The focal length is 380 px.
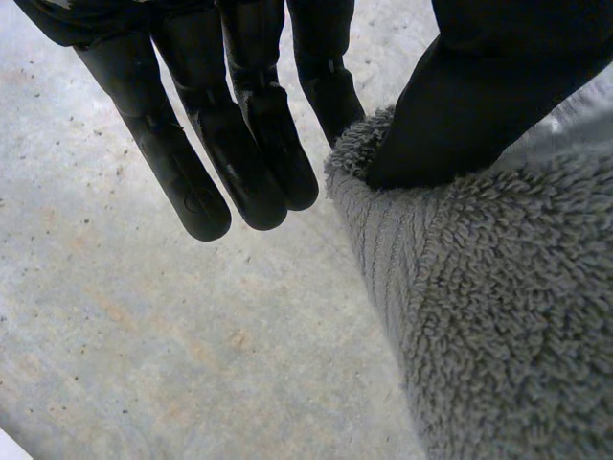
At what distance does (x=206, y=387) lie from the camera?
61.8 cm

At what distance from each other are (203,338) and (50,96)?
1.770 feet

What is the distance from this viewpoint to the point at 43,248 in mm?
633

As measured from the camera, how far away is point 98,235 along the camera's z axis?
0.65 meters

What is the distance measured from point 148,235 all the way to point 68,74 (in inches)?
14.25

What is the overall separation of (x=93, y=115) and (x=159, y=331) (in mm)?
424

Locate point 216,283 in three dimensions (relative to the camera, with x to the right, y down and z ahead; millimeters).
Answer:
(-160, 88, 663)

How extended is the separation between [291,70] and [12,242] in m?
0.61

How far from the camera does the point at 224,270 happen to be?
671 mm

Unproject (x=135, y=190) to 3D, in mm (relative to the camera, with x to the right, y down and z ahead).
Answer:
(-313, -78, 682)

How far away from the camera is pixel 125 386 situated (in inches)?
23.63

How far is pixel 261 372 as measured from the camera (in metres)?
0.64

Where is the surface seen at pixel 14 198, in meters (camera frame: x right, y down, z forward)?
(-0.507, -0.060, 0.646)

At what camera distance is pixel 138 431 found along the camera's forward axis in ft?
1.93

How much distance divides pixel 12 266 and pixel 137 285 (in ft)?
0.66

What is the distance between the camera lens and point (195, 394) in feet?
2.01

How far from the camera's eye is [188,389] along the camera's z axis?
613mm

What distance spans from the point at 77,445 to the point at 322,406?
385 mm
